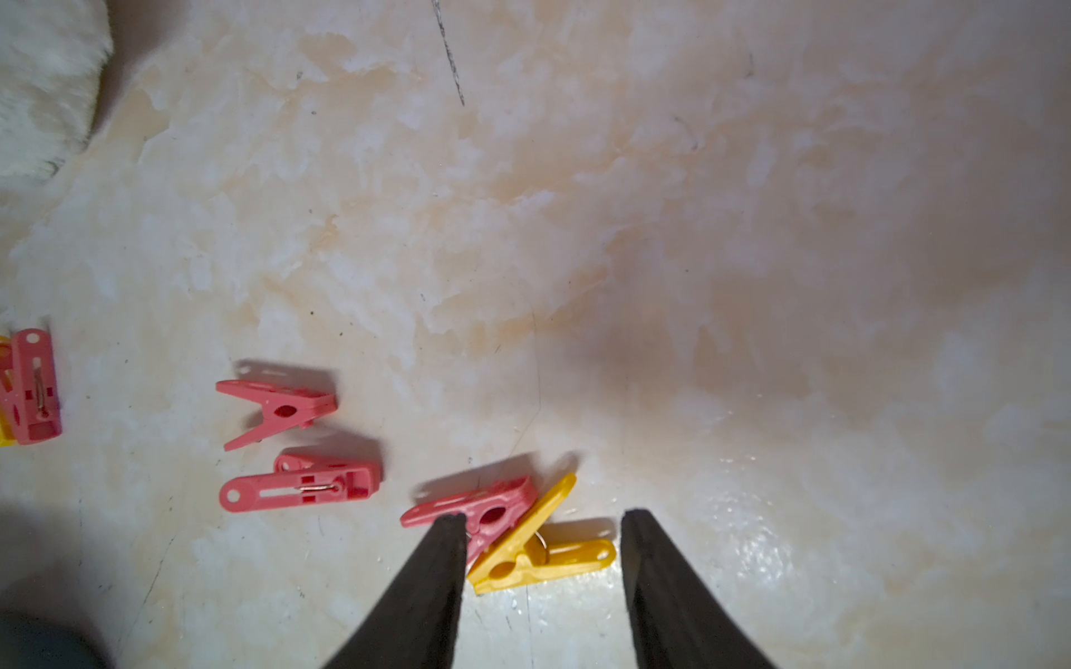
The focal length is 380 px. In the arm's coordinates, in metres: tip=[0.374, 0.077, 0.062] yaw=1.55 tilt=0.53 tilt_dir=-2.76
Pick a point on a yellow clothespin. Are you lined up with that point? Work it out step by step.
Yellow clothespin: pixel (539, 556)
Spot straight below the gripper: (581, 471)
Offset right in the picture: about -0.015 m
Offset up in the picture: about -0.028 m
Picture right, in the arm's axes = (cos(yaw), sin(yaw)) = (cos(1.55), sin(1.55)) = (0.021, 1.000)
Picture up, in the arm's axes = (-sin(yaw), cos(yaw)) = (-1.000, 0.021)
Move = offset right * picture right + offset up * picture up = -0.015 * (0.021, 1.000) + (-0.028) * (-1.000, 0.021) = (0.028, -0.016) m
Target = tip + move = (0.374, 0.077) + (0.028, -0.016) = (0.402, 0.061) m
Distance to move = sqrt(0.028^2 + (-0.016)^2) = 0.032 m
Lined up (within 0.02 m)? 0.032 >= 0.02, so no
